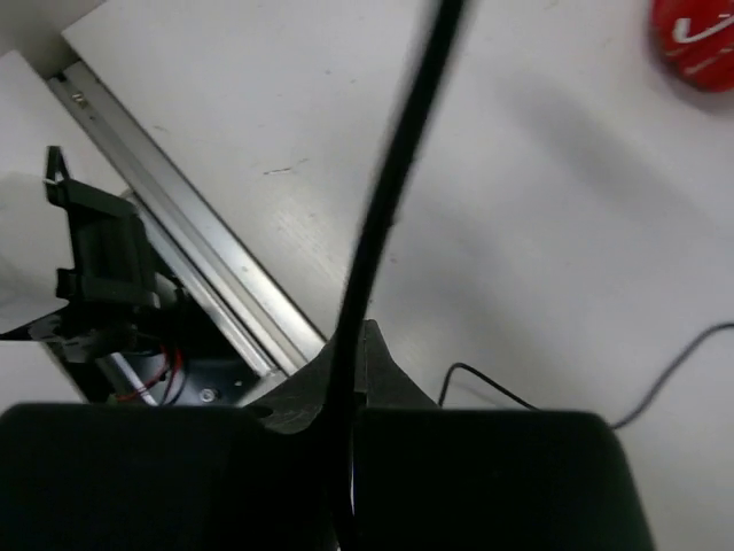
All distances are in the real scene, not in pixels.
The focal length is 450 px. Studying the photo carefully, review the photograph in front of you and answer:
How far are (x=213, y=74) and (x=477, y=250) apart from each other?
0.29 metres

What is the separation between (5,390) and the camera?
344mm

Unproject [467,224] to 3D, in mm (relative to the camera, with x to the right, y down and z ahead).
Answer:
(75, -40, 377)

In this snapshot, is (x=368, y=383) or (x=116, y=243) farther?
(x=116, y=243)

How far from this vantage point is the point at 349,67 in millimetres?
419

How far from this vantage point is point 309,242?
1.229 feet

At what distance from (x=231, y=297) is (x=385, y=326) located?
12.8 centimetres

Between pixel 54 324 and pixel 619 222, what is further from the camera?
pixel 619 222

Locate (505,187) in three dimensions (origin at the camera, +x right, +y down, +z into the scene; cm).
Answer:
(11.0, -7.2, 38.5)

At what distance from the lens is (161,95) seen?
414 mm

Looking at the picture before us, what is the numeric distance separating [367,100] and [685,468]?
1.278 ft

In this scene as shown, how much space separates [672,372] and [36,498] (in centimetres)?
40.6

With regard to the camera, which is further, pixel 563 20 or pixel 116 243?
pixel 563 20

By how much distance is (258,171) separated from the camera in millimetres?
392

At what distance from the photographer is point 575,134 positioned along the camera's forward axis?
39.7cm

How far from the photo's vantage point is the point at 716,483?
323 millimetres

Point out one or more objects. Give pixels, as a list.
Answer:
- cable [396, 172]

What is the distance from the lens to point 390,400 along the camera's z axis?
0.269 ft
